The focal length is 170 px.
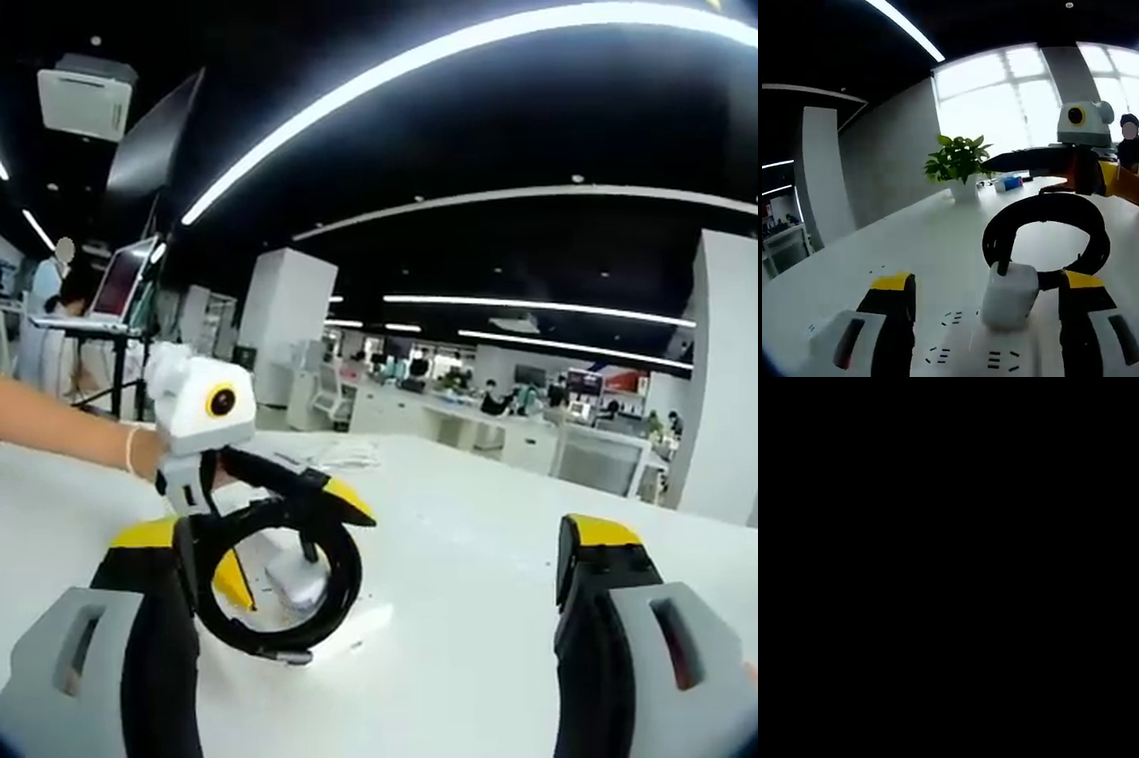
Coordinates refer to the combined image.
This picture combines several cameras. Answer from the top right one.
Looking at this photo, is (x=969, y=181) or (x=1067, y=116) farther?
(x=969, y=181)

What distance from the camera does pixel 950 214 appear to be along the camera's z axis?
71.3 cm

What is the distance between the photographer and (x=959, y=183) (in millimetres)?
855

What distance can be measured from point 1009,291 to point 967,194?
77.1 cm

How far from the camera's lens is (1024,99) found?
1980 mm

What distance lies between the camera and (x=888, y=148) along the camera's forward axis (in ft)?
8.775

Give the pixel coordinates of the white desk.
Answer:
[836, 267]

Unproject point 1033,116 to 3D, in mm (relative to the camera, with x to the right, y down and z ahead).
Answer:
(1062, -990, 1978)

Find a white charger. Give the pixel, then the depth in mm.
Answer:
[1009,297], 93 mm

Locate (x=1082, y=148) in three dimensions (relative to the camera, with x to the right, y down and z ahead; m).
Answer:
(0.171, -0.056, 0.175)

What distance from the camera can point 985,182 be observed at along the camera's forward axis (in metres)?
1.435

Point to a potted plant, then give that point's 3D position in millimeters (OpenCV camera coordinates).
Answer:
(958, 166), at (37, -105, 842)

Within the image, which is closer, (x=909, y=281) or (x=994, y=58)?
(x=909, y=281)

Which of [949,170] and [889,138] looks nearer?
[949,170]

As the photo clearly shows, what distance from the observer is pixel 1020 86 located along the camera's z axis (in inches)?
77.17

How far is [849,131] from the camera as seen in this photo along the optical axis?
296.1 centimetres

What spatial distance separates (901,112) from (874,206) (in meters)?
1.650

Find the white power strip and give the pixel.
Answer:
(975, 353)

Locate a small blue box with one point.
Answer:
(1009, 183)

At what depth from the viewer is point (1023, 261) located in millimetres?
236

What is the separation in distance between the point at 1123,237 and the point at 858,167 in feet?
11.431

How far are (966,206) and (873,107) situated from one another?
2.918 meters
